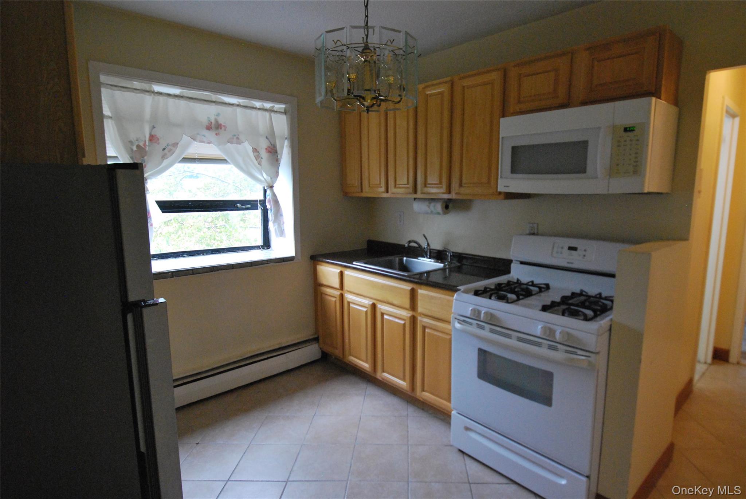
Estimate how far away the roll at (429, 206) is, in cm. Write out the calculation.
Edge pixels: (413, 205), (449, 207)
True size ~ 27.4 cm
Size in pixels = sqrt((449 - 413)**2 + (207 - 205)**2) = 36 px
Focal length ~ 390 px
Depth = focal length * true size / size in pixels = 390 * 27.4 / 36 = 296.8 cm
